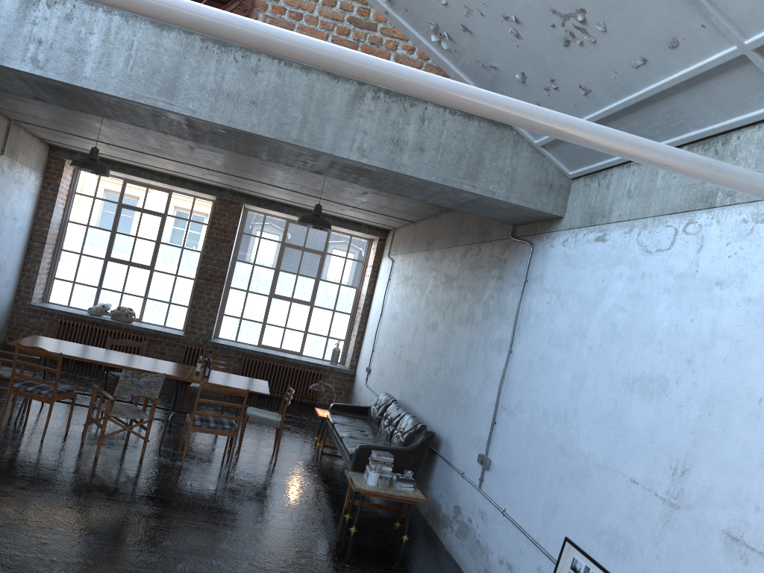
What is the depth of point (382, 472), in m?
7.077
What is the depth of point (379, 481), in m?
7.044
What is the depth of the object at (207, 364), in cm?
868.3
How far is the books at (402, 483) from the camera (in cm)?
707.8
